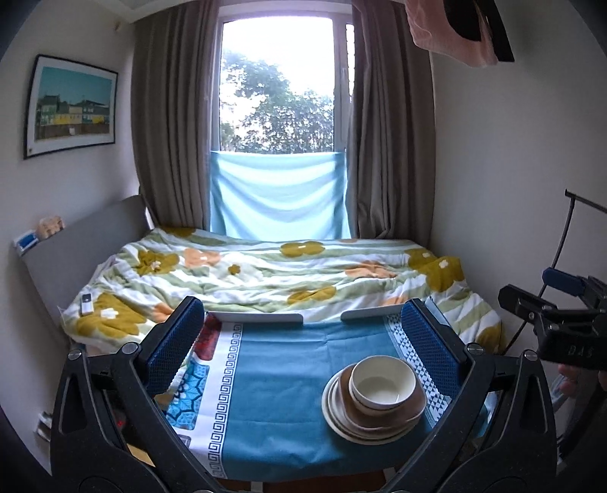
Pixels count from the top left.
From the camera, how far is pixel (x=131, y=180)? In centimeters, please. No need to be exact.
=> Around 132 centimeters.
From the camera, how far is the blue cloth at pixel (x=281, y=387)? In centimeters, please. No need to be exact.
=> Around 42 centimeters.
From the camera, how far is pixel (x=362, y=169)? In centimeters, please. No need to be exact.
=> Around 154 centimeters.
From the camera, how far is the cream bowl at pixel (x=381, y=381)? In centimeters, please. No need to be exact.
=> Around 36 centimeters.
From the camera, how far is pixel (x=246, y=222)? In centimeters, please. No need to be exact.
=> Around 174 centimeters.
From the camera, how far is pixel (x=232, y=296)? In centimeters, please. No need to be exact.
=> Around 100 centimeters.
